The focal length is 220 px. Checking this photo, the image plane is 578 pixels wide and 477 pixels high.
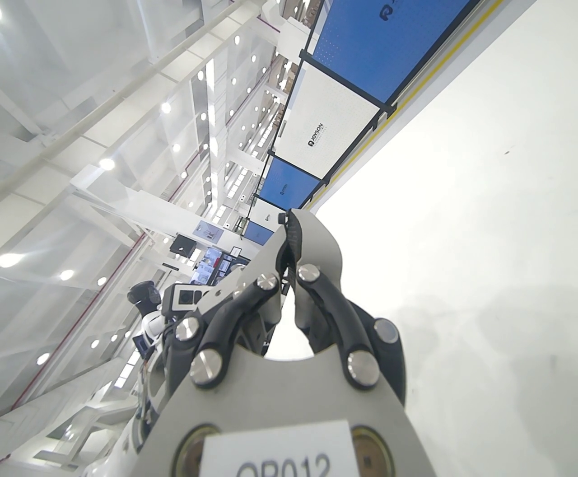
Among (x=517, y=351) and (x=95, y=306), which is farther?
(x=95, y=306)

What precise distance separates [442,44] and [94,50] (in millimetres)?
5018

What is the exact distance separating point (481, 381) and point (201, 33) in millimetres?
6611

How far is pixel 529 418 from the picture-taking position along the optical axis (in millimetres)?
114

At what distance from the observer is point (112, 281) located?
482.8 cm

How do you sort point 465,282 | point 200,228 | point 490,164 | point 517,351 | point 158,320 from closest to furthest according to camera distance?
point 517,351 → point 465,282 → point 490,164 → point 158,320 → point 200,228

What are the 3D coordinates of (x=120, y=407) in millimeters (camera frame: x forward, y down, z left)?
(4324, 3943, 3772)

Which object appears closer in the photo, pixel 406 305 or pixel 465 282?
pixel 465 282

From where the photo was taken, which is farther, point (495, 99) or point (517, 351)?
point (495, 99)

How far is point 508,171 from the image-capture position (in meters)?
0.190

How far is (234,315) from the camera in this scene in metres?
0.075

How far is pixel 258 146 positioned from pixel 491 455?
7005 millimetres

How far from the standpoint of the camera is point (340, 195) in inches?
23.67

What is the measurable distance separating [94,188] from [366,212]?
4620mm

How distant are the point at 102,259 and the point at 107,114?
329.2cm

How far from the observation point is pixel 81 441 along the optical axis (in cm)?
387.0

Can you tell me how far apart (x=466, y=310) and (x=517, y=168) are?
136 mm

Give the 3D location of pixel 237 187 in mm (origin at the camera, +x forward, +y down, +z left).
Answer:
(6464, -1251, 1722)

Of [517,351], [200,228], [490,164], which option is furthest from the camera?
[200,228]

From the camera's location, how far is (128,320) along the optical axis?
18.480 ft

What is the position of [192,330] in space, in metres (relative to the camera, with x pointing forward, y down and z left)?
(0.072, 0.037, 0.036)

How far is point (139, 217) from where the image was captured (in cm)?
400.6

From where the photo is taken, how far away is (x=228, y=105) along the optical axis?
235.74 inches
